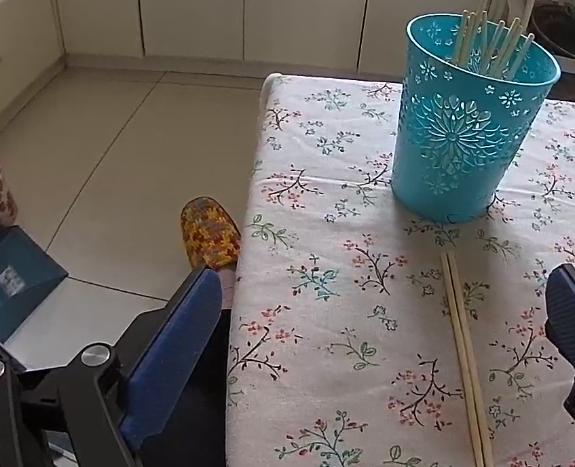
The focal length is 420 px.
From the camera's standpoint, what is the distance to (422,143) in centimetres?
31.9

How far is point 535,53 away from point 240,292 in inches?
12.86

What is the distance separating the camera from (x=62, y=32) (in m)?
1.273

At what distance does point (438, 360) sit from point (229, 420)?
0.150 m

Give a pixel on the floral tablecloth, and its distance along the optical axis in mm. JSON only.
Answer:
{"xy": [329, 255], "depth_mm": 345}

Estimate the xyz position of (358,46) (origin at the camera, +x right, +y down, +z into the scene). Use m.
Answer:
(0.208, -0.575, 1.185)

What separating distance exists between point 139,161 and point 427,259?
919 millimetres

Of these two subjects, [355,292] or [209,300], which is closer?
[209,300]

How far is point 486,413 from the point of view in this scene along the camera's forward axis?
0.812 ft

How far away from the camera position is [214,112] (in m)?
1.220

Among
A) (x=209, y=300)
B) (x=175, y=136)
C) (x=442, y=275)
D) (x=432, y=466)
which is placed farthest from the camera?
(x=175, y=136)

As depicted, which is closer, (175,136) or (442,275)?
(442,275)

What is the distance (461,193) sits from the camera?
33.6 cm

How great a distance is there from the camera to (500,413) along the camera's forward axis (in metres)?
0.246

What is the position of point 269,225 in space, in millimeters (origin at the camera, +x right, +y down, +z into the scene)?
(-16, -7, 363)

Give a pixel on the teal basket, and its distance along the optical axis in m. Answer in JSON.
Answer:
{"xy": [470, 126], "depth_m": 0.279}

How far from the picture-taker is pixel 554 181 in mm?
404

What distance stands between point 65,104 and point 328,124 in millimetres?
1174

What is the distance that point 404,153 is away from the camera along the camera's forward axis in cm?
35.0
